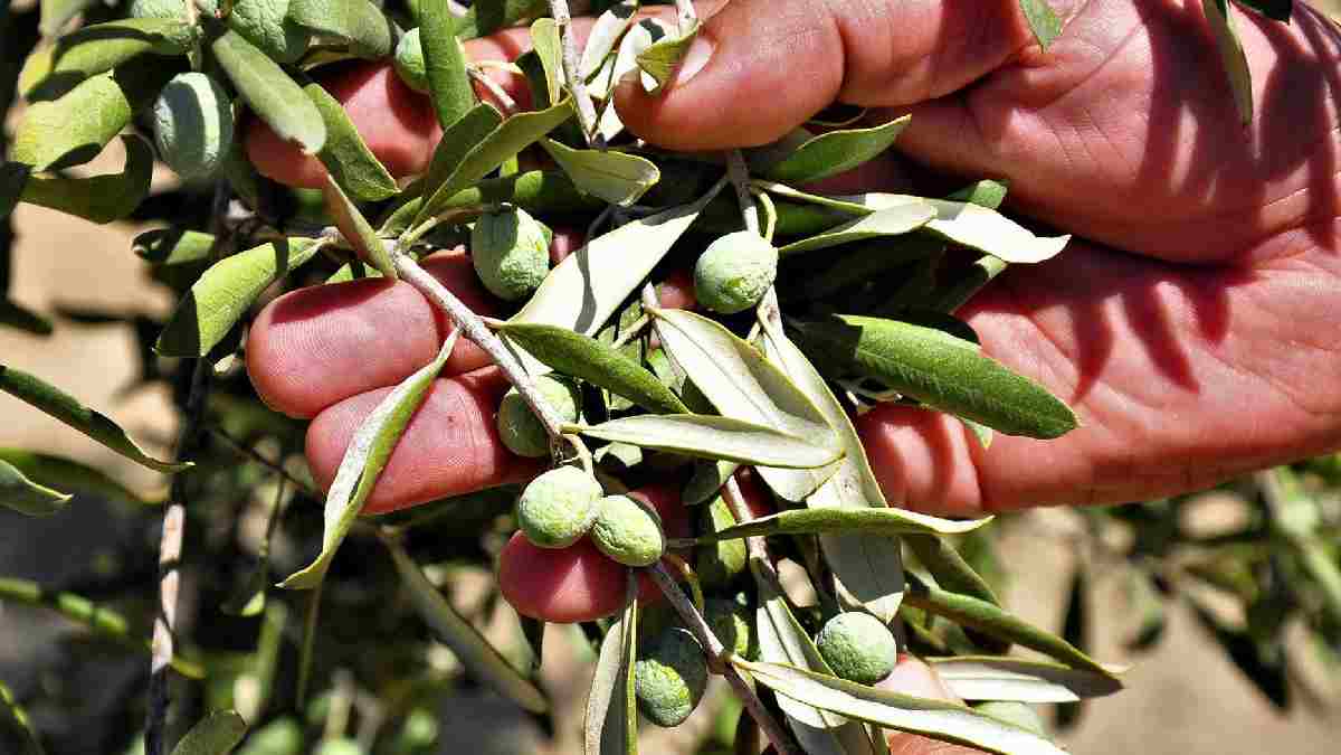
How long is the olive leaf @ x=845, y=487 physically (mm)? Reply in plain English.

The longest side of the olive leaf @ x=845, y=487 is approximately 56 mm.

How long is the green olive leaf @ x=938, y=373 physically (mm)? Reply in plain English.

The longest side of the green olive leaf @ x=938, y=373 is approximately 48 mm.

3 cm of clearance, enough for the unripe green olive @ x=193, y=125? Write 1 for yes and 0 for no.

1

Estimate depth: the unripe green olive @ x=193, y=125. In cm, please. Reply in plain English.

The unripe green olive @ x=193, y=125 sits 29.0 cm from the camera.

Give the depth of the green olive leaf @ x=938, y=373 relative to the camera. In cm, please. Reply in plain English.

The z-distance from the camera to the green olive leaf @ x=938, y=373 is 31.5 cm.

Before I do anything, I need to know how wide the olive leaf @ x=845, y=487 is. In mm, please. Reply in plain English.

The width across the olive leaf @ x=845, y=487 works out to 12 mm.

